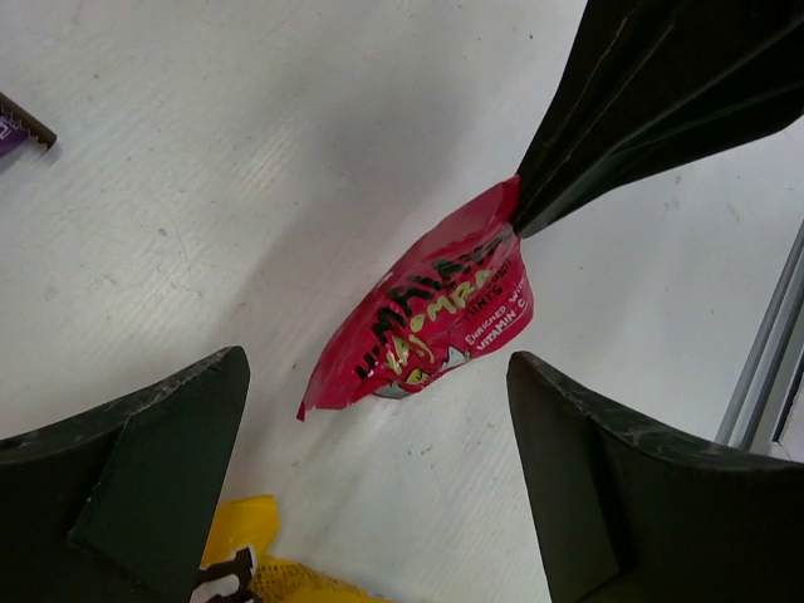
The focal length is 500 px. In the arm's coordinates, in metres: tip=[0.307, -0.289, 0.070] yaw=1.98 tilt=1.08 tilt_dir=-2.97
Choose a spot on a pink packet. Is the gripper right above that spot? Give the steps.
Pink packet: pixel (434, 327)
Going straight down, the gripper lands at: (366, 362)
Error right in the picture ≈ 0.023 m
Error up in the picture ≈ 0.012 m
Picture right, in the arm's axes = (cos(yaw), sin(yaw)) = (cos(1.98), sin(1.98)) = (-0.398, 0.917)
Picture up, in the arm's axes = (-sin(yaw), cos(yaw)) = (-0.917, -0.398)
Move = error right × picture right + error up × picture up = 0.023 × (-0.398, 0.917) + 0.012 × (-0.917, -0.398) = (-0.020, 0.016) m
New position = tip + move = (0.307, -0.289) + (-0.020, 0.016) = (0.287, -0.273) m
Length of the move = √((-0.020)² + 0.016²) = 0.026 m
Lined up (within 0.02 m)? 0.026 ≥ 0.02, so no
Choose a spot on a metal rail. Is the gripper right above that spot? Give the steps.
Metal rail: pixel (760, 364)
Going straight down, the gripper lands at: (366, 362)
Error right in the picture ≈ 0.277 m
Error up in the picture ≈ 0.004 m
Picture right, in the arm's axes = (cos(yaw), sin(yaw)) = (cos(1.98), sin(1.98)) = (-0.398, 0.917)
Picture up, in the arm's axes = (-sin(yaw), cos(yaw)) = (-0.917, -0.398)
Move = error right × picture right + error up × picture up = 0.277 × (-0.398, 0.917) + 0.004 × (-0.917, -0.398) = (-0.114, 0.252) m
New position = tip + move = (0.307, -0.289) + (-0.114, 0.252) = (0.193, -0.037) m
Length of the move = √((-0.114)² + 0.252²) = 0.277 m
Lined up (within 0.02 m)? 0.277 ≥ 0.02, so no
